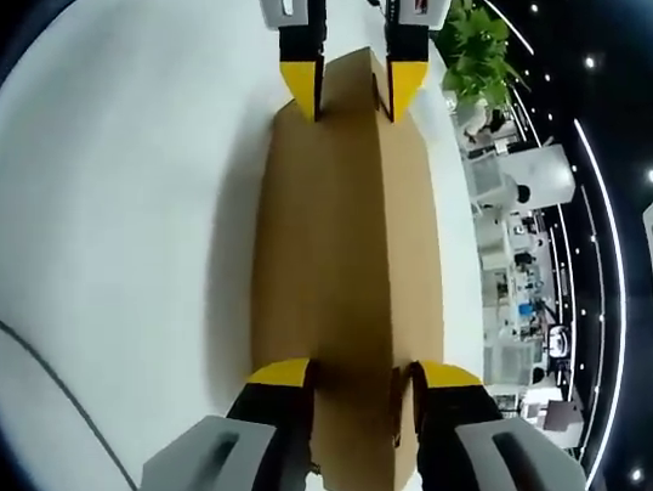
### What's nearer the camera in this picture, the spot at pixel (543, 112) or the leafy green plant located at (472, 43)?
The leafy green plant located at (472, 43).

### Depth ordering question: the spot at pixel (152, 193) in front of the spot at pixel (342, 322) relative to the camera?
Nope.

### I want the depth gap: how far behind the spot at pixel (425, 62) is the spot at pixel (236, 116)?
0.087 m.

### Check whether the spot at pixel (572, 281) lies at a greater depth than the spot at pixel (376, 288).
Yep.

